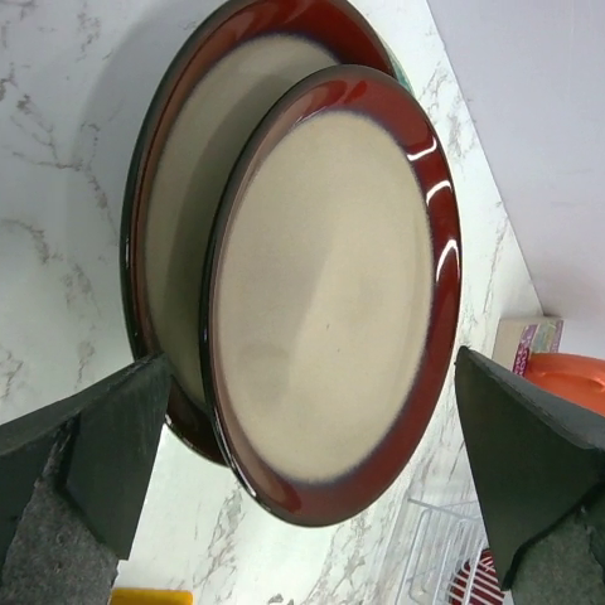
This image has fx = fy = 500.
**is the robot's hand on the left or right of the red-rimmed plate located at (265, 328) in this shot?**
right

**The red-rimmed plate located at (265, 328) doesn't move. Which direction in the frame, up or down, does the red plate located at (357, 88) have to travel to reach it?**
down

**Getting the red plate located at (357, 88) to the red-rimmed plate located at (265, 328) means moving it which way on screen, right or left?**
left

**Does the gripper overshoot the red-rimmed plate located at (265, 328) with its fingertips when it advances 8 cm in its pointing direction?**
yep

